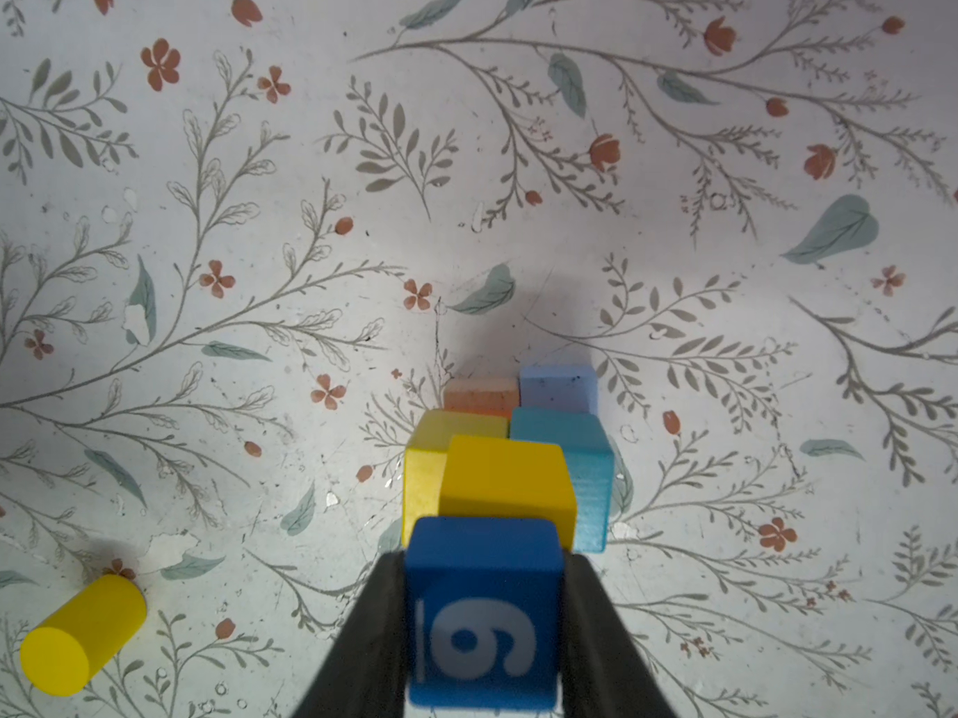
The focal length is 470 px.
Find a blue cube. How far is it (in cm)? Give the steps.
Pixel: (556, 386)
Endpoints: (519, 389), (597, 389)
Apparent size = 597 - 519 = 78 px
True size ≈ 2.9 cm
Depth = focal length · true size / apparent size = 470 · 2.9 / 78 = 17.5 cm
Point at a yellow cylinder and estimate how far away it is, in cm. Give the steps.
Pixel: (88, 629)
Endpoints: (59, 609), (109, 660)
Apparent size = √((109 - 59)² + (660 - 609)²) = 71 px
True size ≈ 2.8 cm
Depth = focal length · true size / apparent size = 470 · 2.8 / 71 = 18.5 cm
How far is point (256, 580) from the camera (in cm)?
21.0
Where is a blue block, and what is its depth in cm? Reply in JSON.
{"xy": [482, 565], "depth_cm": 8.3}
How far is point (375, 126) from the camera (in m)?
0.179
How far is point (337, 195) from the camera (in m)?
0.183
